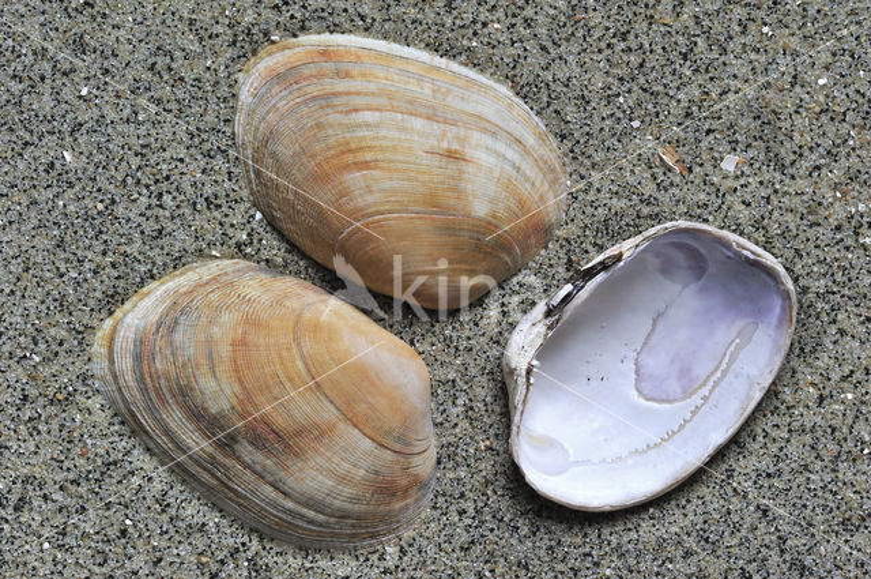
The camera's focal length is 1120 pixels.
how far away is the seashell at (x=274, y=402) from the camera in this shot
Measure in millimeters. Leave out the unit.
104
